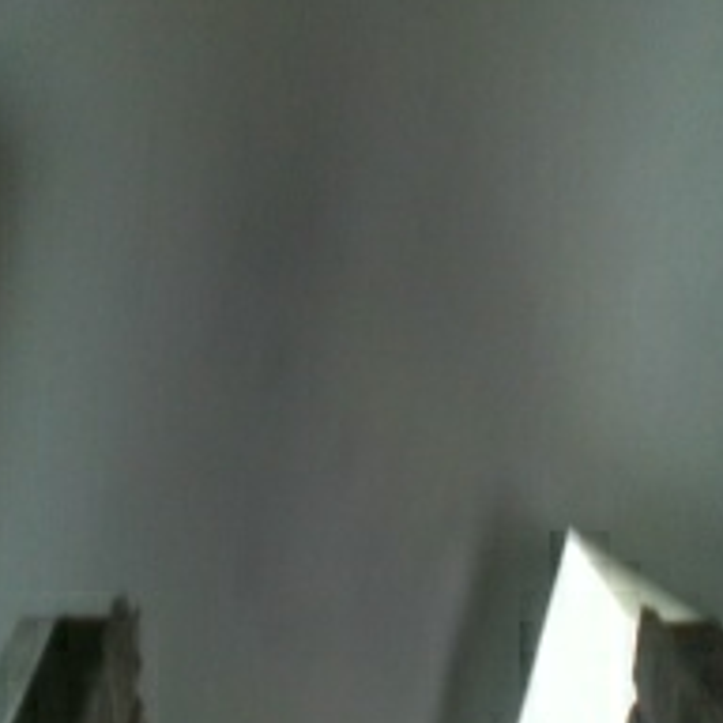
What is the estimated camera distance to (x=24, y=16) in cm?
19.8

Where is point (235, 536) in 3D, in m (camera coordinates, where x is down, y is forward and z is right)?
(0.037, 0.221, -0.047)

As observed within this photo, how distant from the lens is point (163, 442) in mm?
215

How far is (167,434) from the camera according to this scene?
0.706ft

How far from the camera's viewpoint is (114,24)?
0.201 meters

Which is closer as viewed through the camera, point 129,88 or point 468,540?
point 129,88

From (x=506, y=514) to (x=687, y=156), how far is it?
10.0cm

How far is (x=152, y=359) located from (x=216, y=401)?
2.4 cm

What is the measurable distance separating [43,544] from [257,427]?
0.267ft

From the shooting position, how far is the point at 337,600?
22.6 centimetres

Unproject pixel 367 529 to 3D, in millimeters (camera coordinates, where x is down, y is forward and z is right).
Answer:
(36, 225, 2)

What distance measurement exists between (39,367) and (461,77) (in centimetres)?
16.1

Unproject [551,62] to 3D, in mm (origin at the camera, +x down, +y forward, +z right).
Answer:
(-61, 217, 69)

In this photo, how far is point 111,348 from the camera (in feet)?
0.692

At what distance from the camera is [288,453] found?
22.0 cm

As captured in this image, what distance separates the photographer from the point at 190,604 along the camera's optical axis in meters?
0.222

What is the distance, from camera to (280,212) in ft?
0.696

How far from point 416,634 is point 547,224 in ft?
0.329

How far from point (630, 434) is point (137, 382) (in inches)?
7.28
